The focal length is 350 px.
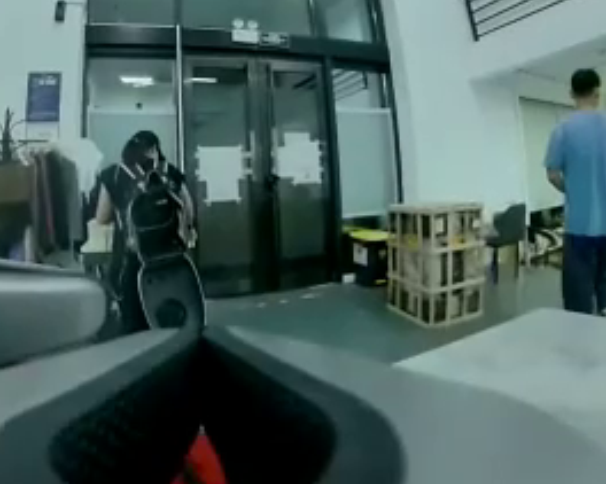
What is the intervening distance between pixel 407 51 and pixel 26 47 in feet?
12.70

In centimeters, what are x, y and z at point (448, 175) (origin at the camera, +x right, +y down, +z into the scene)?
(165.9, -69.1, 393.7)

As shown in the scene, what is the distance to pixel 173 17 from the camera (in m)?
2.70

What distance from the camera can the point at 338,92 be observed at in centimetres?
362.0

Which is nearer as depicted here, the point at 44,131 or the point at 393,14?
the point at 44,131

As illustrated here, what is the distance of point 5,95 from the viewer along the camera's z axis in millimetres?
1938

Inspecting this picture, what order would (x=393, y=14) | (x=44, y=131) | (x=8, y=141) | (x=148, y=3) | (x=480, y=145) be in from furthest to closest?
(x=480, y=145)
(x=393, y=14)
(x=148, y=3)
(x=44, y=131)
(x=8, y=141)

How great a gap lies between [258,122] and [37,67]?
2.11m

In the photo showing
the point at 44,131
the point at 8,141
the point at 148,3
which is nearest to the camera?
the point at 8,141

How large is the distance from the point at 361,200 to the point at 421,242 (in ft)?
4.30

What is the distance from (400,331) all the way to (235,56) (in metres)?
2.81

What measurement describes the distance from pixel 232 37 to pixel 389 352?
9.764ft

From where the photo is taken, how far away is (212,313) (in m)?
3.00

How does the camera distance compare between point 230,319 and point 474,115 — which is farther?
point 474,115

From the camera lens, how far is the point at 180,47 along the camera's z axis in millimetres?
2746

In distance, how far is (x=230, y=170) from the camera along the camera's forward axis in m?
3.17

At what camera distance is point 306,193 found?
3.56 meters

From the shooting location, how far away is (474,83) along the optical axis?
13.200 ft

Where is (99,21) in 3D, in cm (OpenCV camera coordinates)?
(-180.6, -201.2, 238.9)

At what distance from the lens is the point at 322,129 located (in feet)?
11.65

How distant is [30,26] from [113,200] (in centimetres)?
211.3

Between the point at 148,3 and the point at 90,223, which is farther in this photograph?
the point at 148,3

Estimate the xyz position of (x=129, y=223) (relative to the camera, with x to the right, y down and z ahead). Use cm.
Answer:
(-75.1, -5.9, 140.5)
